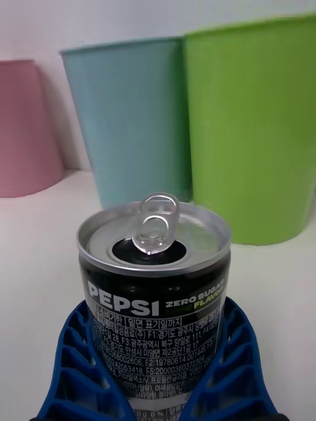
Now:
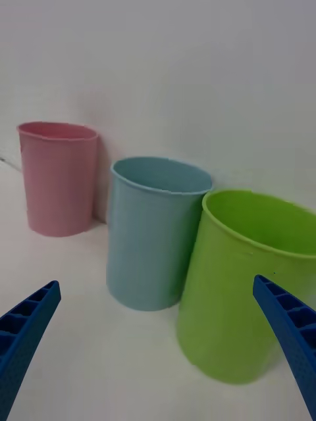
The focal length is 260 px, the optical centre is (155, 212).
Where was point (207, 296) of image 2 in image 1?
[227, 142]
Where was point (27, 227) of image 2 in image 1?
out of view
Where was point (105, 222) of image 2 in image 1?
[79, 169]
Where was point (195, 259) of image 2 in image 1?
[197, 111]
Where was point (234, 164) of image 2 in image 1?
[199, 17]
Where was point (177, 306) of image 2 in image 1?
[191, 205]
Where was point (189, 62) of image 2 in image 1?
out of view
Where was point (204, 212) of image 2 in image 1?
[189, 37]
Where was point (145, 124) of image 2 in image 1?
[82, 21]
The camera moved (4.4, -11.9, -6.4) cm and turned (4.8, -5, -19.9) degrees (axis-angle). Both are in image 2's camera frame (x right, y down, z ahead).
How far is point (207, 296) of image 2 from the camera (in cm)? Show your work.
Match in image 1: (227, 142)
Lens distortion: small
Corrected for the turn = (227, 142) rotated by (-4.8, 5, 19.9) degrees = (267, 196)
Shift in y = 196 − 296 = -100 px
Pixels from centre = 196 − 212 = -16 px
Depth = (focal length × move down − pixels from centre × move ahead) ÷ shift = (260 × (-11.9) − (-16) × (-6.4)) ÷ (-100) = (-3094 − 102.4) ÷ (-100) = -3196.4 ÷ (-100) = 32.0 cm
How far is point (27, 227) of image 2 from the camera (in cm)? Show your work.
Match in image 1: out of view, so can't triangulate
Estimated depth ≈ 59.1 cm
